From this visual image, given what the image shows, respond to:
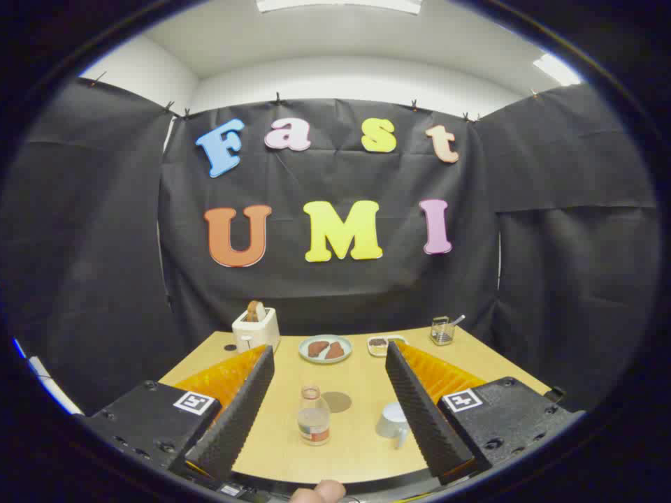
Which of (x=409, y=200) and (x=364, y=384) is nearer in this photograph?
(x=364, y=384)

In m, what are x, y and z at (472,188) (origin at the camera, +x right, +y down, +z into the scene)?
(0.745, -0.397, 1.047)

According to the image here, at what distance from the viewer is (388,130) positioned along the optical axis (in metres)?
0.999

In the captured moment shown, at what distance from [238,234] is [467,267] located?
1129 mm

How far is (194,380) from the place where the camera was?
7.7 centimetres

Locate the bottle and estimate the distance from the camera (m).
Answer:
(314,419), 0.278 m

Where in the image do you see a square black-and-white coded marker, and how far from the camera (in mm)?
(193, 402), 55 mm

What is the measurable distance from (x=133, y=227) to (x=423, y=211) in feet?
4.269

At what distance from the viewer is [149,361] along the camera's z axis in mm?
628

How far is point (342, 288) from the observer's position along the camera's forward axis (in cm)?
97.5

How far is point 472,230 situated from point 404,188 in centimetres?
45.2

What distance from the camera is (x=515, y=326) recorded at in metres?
0.906

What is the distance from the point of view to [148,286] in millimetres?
737

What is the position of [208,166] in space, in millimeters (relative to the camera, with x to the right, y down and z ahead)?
(-595, -471, 899)

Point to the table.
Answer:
[363, 447]

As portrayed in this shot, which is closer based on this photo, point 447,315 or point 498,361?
point 498,361

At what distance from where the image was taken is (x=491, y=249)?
1062 millimetres

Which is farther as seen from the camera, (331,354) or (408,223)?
(408,223)

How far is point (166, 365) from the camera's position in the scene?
2.385 feet

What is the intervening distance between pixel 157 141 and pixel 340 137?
905 millimetres
